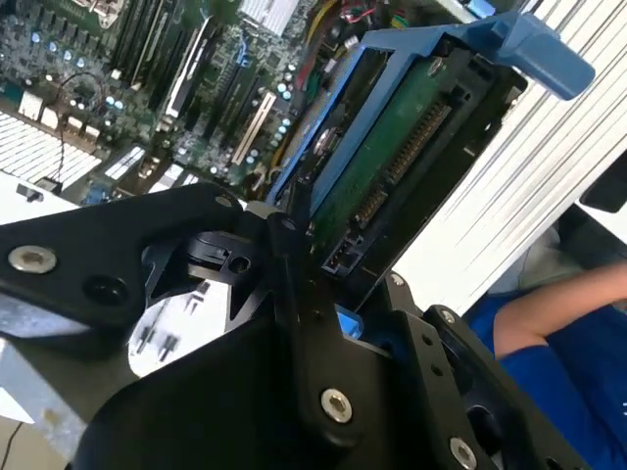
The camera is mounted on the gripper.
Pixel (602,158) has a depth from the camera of 49 cm.
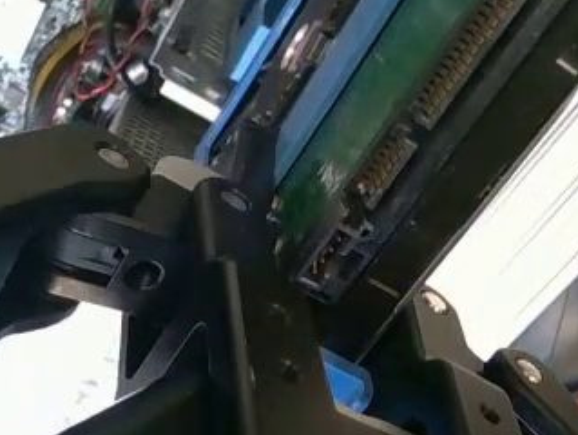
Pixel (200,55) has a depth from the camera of 34 cm.
